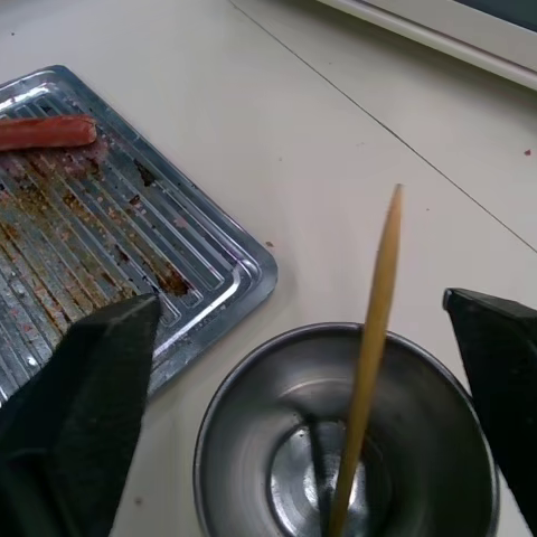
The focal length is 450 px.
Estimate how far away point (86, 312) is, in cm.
20.8
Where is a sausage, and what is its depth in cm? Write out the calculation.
Pixel: (63, 131)
Endpoints: (15, 119), (16, 149)
Size in the image = √((16 − 15)² + (149 − 119)²) = 30 px
Real size ≈ 1.7 cm
Depth = focal length × real size ÷ size in the image = 450 × 1.7 ÷ 30 = 25.5 cm
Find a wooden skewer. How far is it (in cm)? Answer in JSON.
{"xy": [354, 435], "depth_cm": 11.9}
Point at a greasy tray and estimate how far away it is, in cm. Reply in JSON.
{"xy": [50, 235], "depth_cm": 23.3}
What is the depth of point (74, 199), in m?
0.24
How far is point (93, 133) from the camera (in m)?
0.26
